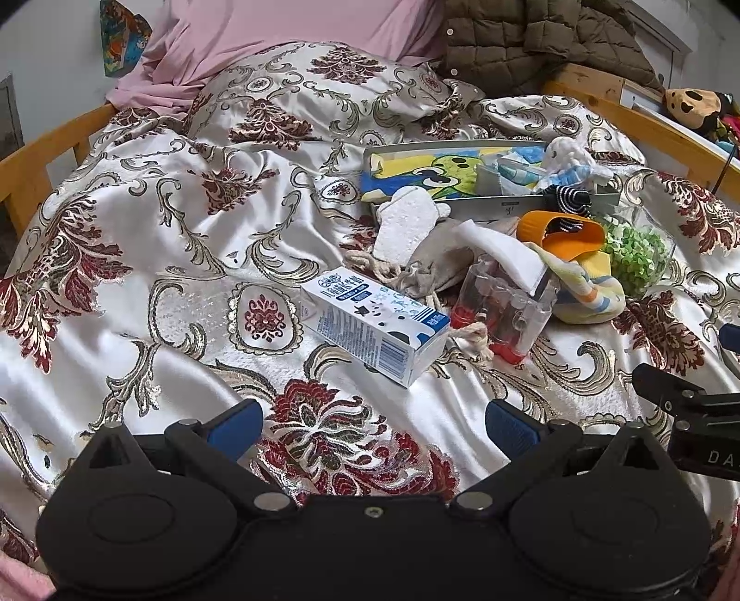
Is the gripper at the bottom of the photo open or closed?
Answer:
The gripper is open, with a wide gap between its two fingers.
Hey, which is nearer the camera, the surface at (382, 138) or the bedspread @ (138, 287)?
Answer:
The bedspread @ (138, 287).
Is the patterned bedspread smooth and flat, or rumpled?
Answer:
It is rumpled, with folds and wrinkles across it.
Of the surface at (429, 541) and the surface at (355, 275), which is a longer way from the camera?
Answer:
I'd go with the surface at (355, 275).
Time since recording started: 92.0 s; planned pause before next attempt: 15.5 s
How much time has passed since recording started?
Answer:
92.0 s
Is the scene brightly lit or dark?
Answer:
Brightly lit
